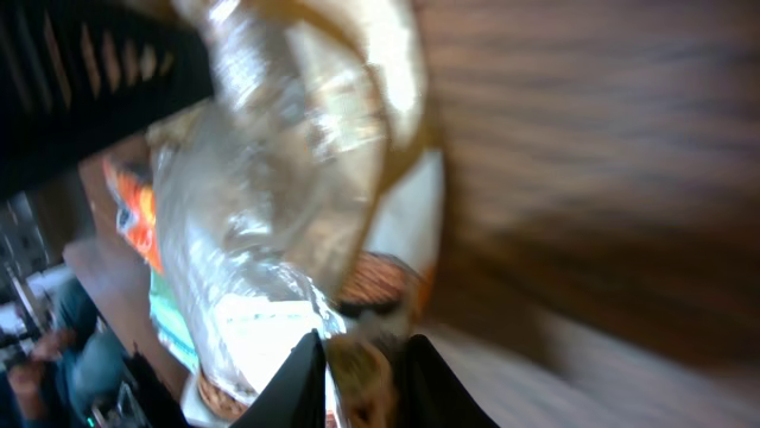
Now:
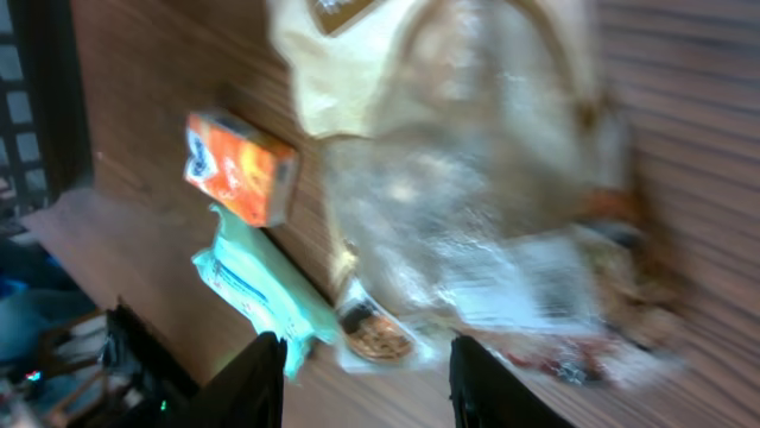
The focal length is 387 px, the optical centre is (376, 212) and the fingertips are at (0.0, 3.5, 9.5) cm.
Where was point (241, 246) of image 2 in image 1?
[168, 304]
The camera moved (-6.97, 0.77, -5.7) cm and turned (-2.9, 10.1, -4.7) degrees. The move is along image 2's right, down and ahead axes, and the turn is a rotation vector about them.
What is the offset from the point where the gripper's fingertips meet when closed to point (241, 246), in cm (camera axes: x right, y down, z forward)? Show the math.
In image 1: (168, 304)
Lens distortion: small
Without the rotation = (168, 304) rotated by (2.9, -10.1, 4.7) degrees = (65, 271)
Shift in x = 65 − 241 = -176 px
Pixels from centre = 65 − 376 = -311 px
Depth = (focal length × move right − pixels from centre × move ahead) / shift = (387 × (-6.97) − (-311) × (-5.7)) / (-176) = (-2697.39 − 1772.7) / (-176) = -4470.09 / (-176) = 25.4 cm
Right of the camera = (x − centre x) × depth / focal length = (241 − 376) × 25.4 / 387 = -8.9 cm
Down from the camera = (y − centre y) × depth / focal length = (246 − 212) × 25.4 / 387 = 2.2 cm
Offset = (right, down, depth) − fingertips = (-8.9, 2.2, 25.4) − (0.0, 3.5, 9.5) = (-8.9, -1.3, 15.9) cm
Between the fingers? no
